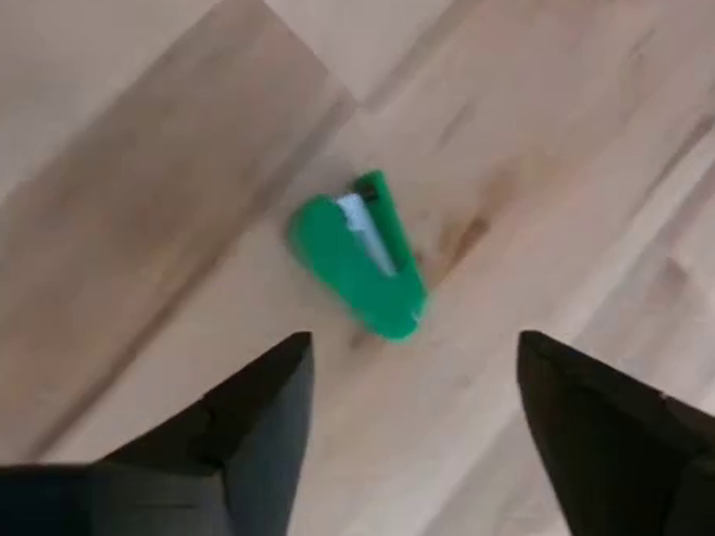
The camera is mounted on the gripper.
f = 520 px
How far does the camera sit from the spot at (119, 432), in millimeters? 122 mm
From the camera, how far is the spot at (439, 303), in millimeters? 141 mm
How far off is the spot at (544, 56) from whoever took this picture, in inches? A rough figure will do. 6 in
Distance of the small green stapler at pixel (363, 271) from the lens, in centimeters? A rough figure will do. 12 cm
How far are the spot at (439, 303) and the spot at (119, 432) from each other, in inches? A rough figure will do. 3 in
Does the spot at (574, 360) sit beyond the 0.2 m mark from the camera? No
